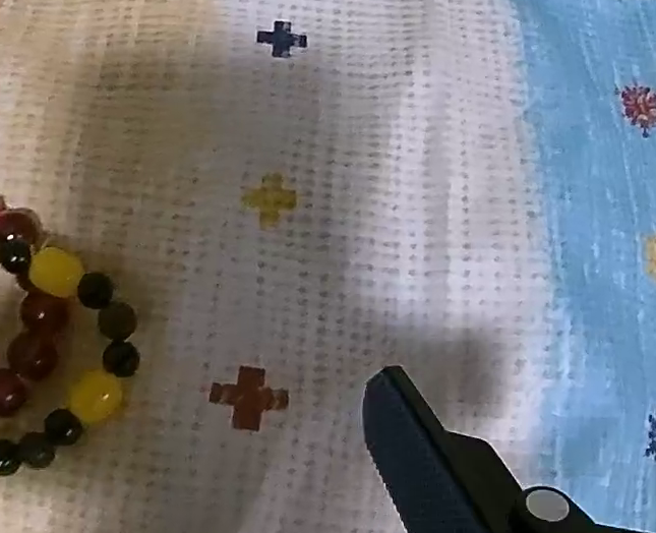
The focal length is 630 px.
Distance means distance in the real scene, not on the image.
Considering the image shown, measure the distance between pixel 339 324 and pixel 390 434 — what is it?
0.06 m

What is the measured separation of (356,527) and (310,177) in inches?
3.88

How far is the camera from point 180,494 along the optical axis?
14.7 cm

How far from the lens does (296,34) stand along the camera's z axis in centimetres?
20.0

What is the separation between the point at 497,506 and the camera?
0.276 ft

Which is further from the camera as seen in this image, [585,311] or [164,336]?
[585,311]

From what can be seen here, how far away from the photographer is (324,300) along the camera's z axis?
172 millimetres

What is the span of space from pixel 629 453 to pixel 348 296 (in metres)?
0.10

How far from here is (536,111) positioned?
7.98 inches

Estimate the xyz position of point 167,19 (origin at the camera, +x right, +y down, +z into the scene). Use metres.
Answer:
(-0.052, -0.084, 0.195)

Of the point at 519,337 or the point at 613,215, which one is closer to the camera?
the point at 519,337

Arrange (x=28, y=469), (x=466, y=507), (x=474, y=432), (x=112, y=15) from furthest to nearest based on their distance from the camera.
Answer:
1. (x=112, y=15)
2. (x=474, y=432)
3. (x=28, y=469)
4. (x=466, y=507)

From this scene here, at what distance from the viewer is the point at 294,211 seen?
17.9 cm

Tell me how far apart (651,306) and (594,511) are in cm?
6.8

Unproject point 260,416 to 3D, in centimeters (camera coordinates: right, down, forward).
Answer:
(-1.6, 3.9, 15.8)

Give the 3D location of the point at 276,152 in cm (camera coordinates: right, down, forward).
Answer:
(-1.5, -3.4, 18.4)

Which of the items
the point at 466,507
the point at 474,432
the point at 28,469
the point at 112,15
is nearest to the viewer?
the point at 466,507

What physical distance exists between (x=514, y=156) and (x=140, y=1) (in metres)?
0.14

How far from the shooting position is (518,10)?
0.711 feet

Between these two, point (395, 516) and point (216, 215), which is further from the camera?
point (216, 215)

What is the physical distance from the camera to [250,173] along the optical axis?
181mm

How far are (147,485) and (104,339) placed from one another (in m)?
0.04

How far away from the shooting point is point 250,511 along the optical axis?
14.8 cm
